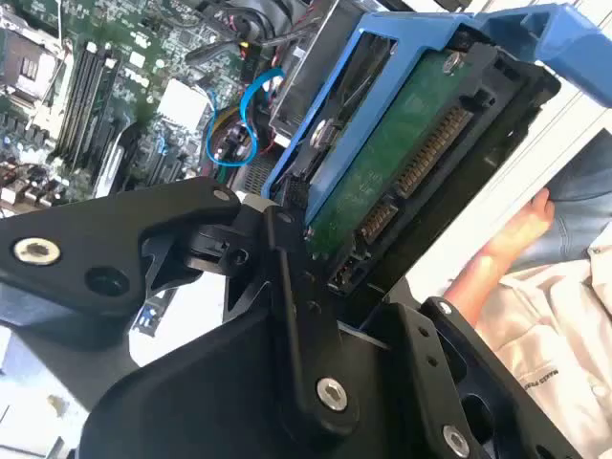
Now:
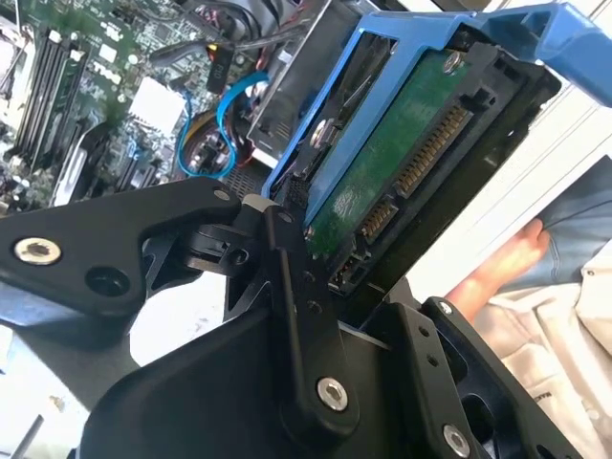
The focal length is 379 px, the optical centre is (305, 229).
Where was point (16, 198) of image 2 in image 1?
[58, 197]
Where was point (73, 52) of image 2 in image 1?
[107, 60]
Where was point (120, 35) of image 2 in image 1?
[148, 43]
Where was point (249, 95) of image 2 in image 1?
[266, 89]
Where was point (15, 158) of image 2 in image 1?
[57, 159]
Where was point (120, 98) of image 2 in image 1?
[149, 100]
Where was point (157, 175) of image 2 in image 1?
[183, 169]
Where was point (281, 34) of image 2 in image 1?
[295, 33]
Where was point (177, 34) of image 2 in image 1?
[198, 39]
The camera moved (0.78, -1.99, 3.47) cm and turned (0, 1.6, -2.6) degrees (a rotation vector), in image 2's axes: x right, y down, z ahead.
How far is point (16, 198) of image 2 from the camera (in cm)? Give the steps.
In image 1: (58, 197)
Lens distortion: small
Corrected for the turn = (58, 197) rotated by (0, -1.6, 2.6) degrees = (44, 185)
Parallax in x = 44 − 16 = 28 px
Pixels from centre = 44 − 305 = -261 px
Depth = (focal length × move right − pixels from centre × move ahead) / parallax = (379 × 0.78 − (-261) × 3.47) / 28 = (295.62 − (-905.67)) / 28 = 1201.29 / 28 = 42.9 cm
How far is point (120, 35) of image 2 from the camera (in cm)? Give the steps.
In image 1: (148, 43)
Lens distortion: small
Corrected for the turn = (148, 43) rotated by (0, -1.6, 2.6) degrees = (144, 34)
Parallax in x = 144 − 120 = 24 px
Pixels from centre = 144 − 305 = -161 px
Depth = (focal length × move right − pixels from centre × move ahead) / parallax = (379 × 0.78 − (-161) × 3.47) / 24 = (295.62 − (-558.67)) / 24 = 854.29 / 24 = 35.6 cm
